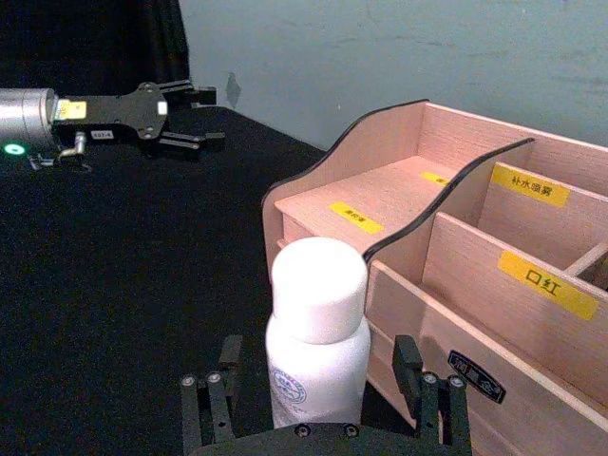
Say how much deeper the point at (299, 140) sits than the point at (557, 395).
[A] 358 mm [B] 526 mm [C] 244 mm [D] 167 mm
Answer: [B]
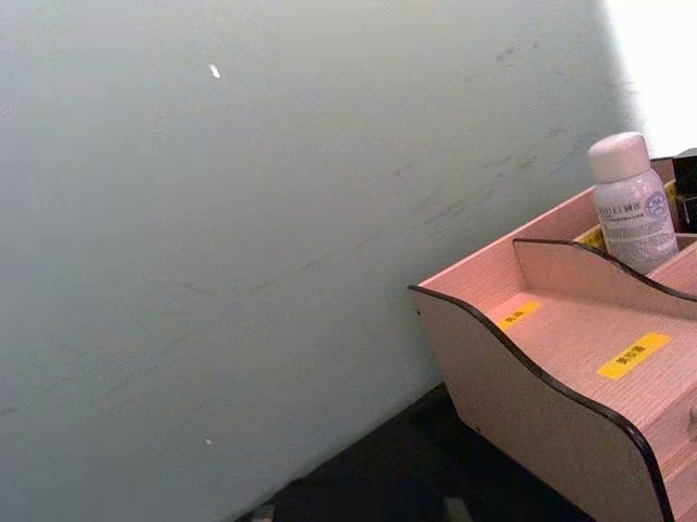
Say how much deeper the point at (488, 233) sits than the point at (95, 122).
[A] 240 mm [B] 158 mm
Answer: [B]
